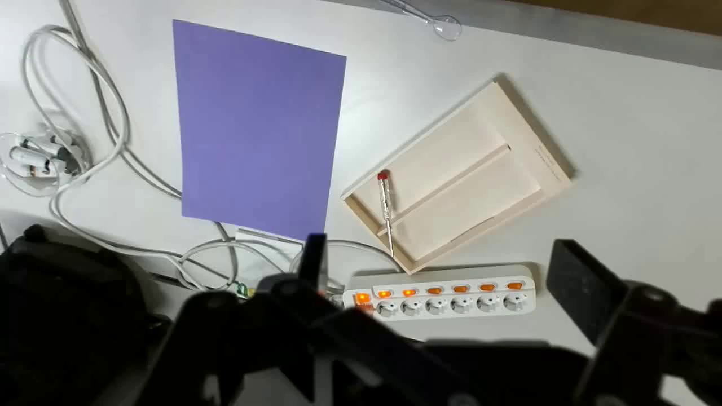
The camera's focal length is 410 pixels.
- viewer distance to the shallow beige tray at (x=524, y=141): 55.7 cm
- sensor-to-spot at pixel (x=69, y=138) distance: 71.6 cm
- sensor-to-spot at pixel (x=3, y=31) distance: 64.5 cm
- distance camera to the spot at pixel (x=663, y=229): 61.5 cm
- depth reading for the spot at pixel (x=75, y=71): 65.8 cm
